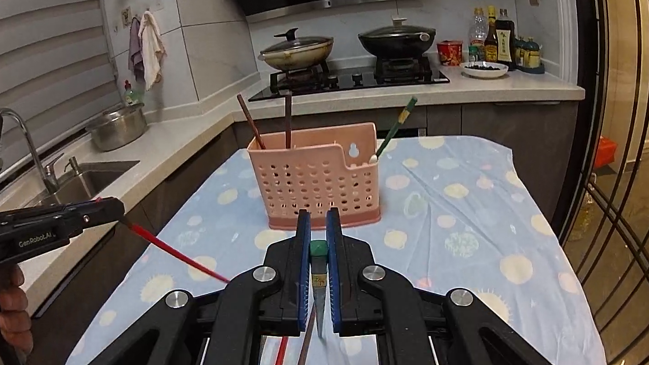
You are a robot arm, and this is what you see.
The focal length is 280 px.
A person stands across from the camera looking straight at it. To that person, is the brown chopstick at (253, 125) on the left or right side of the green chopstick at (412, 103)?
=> right
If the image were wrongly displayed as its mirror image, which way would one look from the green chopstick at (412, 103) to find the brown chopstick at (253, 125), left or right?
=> right
